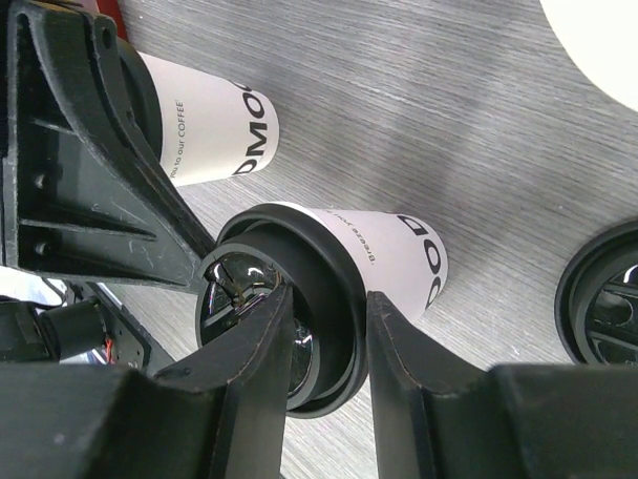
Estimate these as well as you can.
Question: how much further does the gripper need to advance to be level with the black lid at <614, 291>
(Unit: cm)
Answer: roughly 1.9 cm

Question: How far do I need to slide sideways to line up with the black lid at <614, 291>? (Unit: cm)
Answer: 12.3 cm to the right

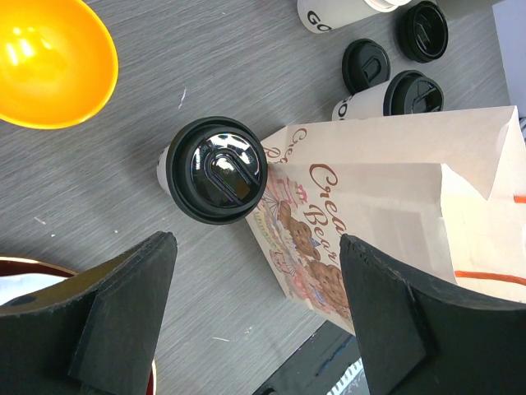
Question: how much further does the gripper need to advance to be level with the orange bowl at <59, 62>
(Unit: cm)
Answer: roughly 19.0 cm

Question: How far do I need to slide sideways to line up with the orange bowl at <59, 62>? (Unit: cm)
Answer: 17.4 cm to the left

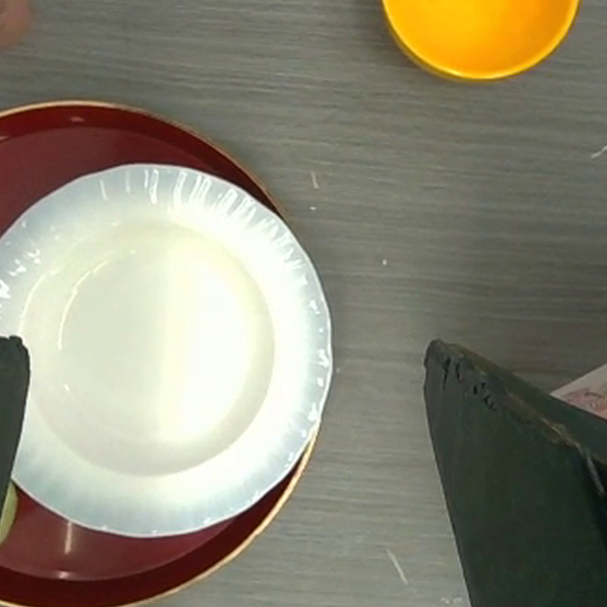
Question: how much further does the gripper need to advance to be level with the white plate at <161, 299>
(Unit: cm)
Answer: roughly 18.4 cm

Question: How far do I need to slide sideways to line up with the white plate at <161, 299>? (Unit: cm)
Answer: 4.3 cm to the left

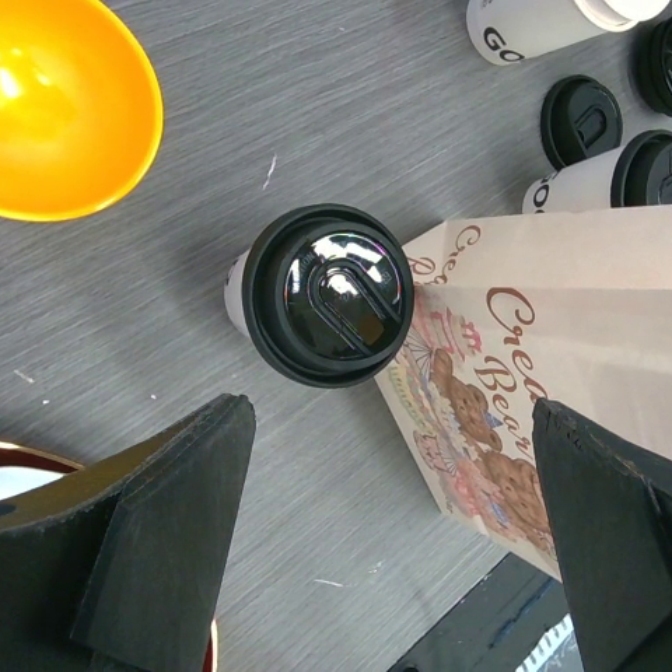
Question: how much further does the gripper need to advance to be level with the black plastic lid at <661, 171>
(Unit: cm)
Answer: roughly 23.4 cm

Question: How far do I need to slide sideways to line up with the orange bowl at <58, 97>? (Unit: cm)
Answer: 17.1 cm to the left

